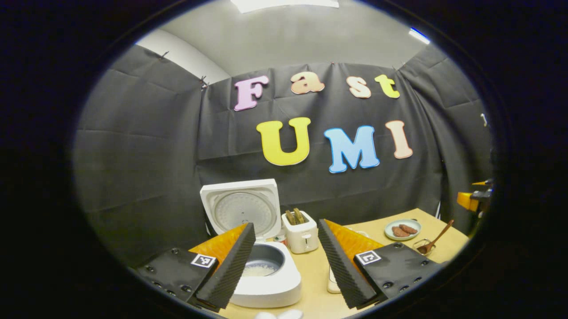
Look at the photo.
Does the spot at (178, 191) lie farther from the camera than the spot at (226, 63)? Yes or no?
no
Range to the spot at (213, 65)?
Looks like 1931mm.
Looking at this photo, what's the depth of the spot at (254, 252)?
Somewhere near 434mm.
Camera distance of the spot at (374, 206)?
Roughly 807mm.
